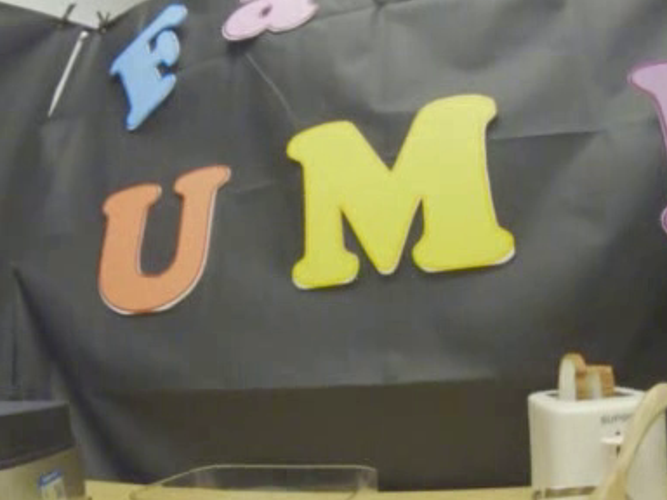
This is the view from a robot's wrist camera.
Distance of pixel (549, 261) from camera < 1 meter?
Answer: yep
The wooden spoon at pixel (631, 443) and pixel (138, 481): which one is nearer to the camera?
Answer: wooden spoon at pixel (631, 443)
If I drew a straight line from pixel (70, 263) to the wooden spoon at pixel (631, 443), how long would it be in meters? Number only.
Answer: 1.148
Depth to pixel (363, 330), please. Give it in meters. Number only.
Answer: 0.828
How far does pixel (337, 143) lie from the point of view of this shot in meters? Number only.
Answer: 0.943
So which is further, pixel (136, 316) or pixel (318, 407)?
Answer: pixel (136, 316)
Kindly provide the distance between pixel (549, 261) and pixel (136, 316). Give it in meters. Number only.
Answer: 0.742
